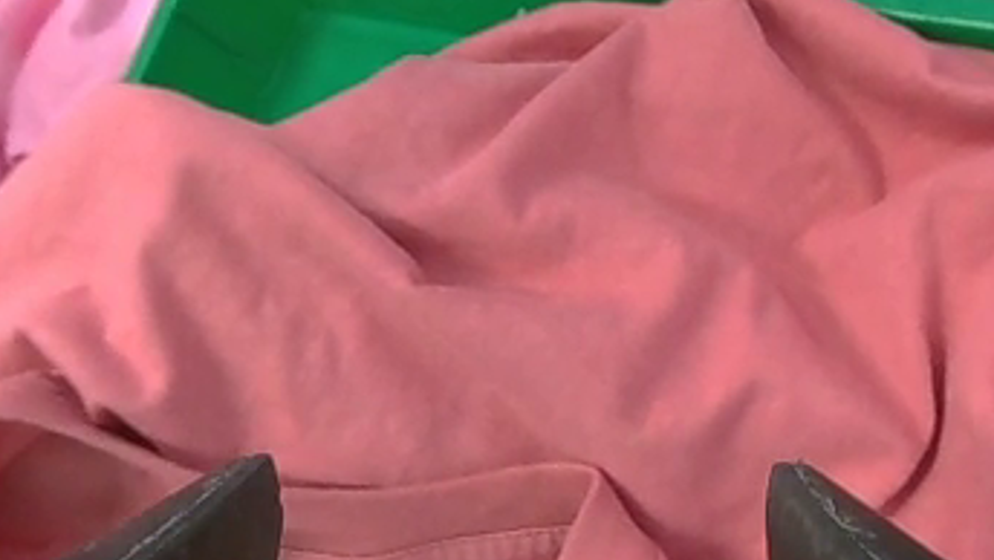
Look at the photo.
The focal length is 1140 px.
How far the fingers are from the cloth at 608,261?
About 13.5 centimeters from the cloth at 608,261.
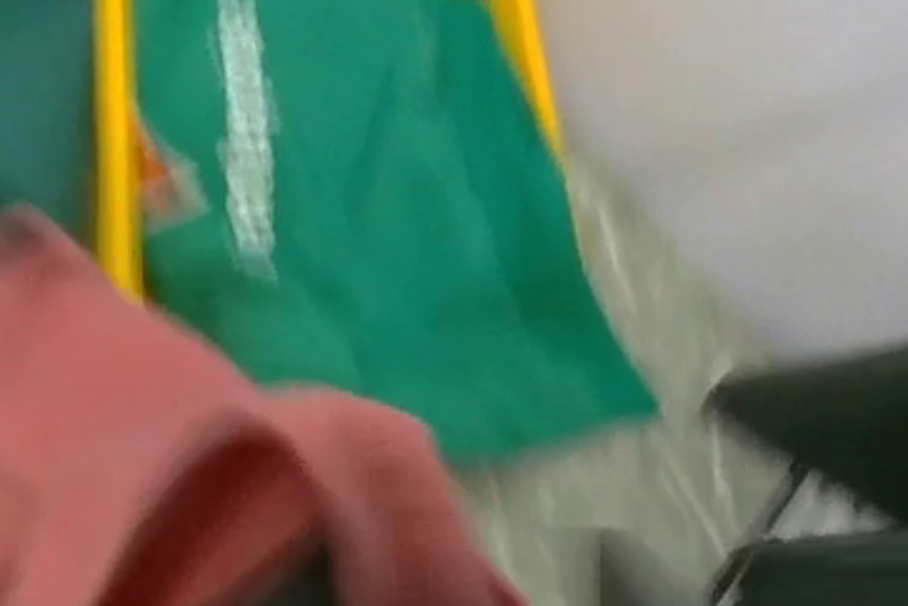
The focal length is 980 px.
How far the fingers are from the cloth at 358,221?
About 37.7 centimeters from the cloth at 358,221.
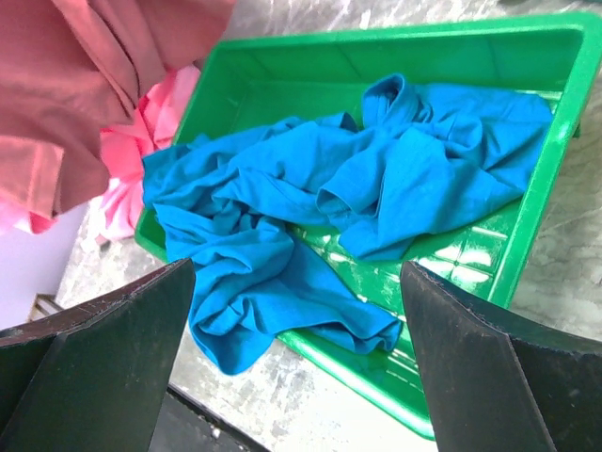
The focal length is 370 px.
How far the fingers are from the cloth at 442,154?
About 14.4 centimeters from the cloth at 442,154.
